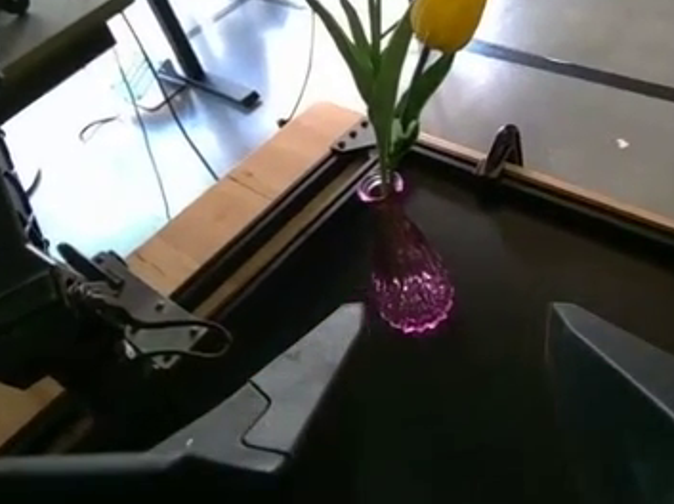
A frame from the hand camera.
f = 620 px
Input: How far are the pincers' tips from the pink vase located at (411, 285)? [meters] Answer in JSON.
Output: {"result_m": 0.403}
